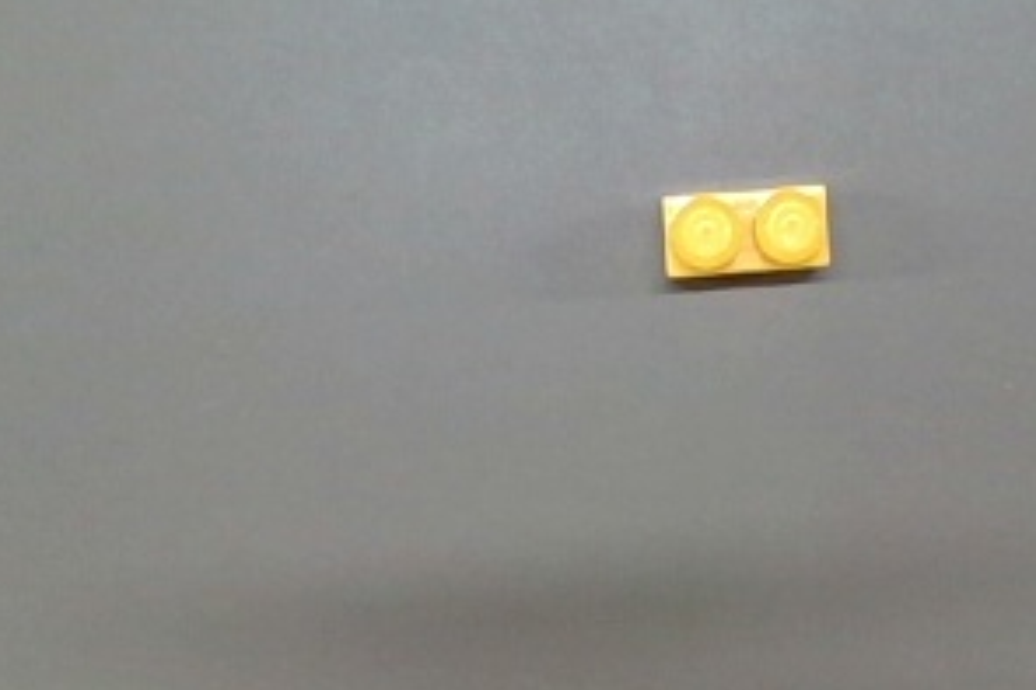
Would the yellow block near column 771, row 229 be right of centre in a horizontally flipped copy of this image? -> no
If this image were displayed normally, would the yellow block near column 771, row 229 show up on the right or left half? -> right
